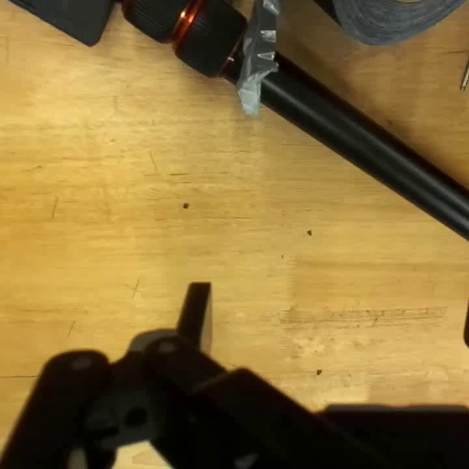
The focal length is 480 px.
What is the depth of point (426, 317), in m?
0.40
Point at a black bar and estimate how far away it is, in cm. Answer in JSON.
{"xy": [300, 99], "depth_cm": 26.0}
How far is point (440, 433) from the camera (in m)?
0.09
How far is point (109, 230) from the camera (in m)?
0.35
